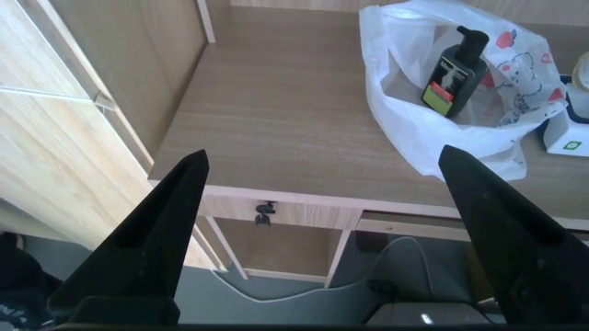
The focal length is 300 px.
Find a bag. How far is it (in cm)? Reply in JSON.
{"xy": [408, 28], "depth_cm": 45.4}
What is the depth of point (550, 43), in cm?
60.2
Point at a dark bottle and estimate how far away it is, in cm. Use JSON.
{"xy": [458, 73], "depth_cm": 41.9}
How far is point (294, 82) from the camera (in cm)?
53.1
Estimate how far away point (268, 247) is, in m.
0.971
